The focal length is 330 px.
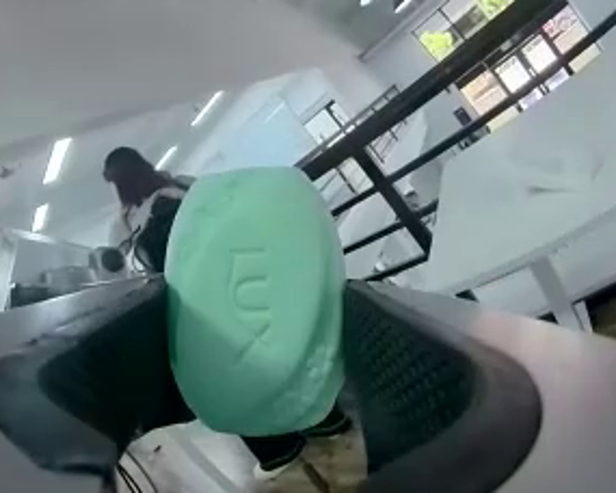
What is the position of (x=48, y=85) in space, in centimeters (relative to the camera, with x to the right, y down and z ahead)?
(-201.0, -110.3, 181.7)

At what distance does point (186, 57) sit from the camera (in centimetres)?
300.4

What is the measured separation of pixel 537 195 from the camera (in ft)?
1.78

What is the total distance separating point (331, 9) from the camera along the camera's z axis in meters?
5.80

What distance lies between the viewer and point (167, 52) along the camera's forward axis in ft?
9.19

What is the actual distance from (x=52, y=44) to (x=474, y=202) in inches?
120.61

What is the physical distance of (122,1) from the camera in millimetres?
2320

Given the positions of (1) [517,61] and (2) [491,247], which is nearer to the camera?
(2) [491,247]

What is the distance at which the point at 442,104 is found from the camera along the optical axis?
24.298 feet

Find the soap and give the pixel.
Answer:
(258, 308)

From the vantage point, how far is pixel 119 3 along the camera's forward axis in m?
2.30

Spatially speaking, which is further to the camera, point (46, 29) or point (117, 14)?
point (117, 14)

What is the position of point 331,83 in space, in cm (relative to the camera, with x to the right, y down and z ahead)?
(55.5, -316.5, 593.5)

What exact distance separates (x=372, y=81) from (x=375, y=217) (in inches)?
184.49

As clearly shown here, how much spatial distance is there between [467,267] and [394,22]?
812.8 cm

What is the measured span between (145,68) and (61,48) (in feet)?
2.83

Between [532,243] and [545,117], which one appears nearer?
[532,243]

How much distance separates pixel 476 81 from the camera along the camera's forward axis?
683.5 cm
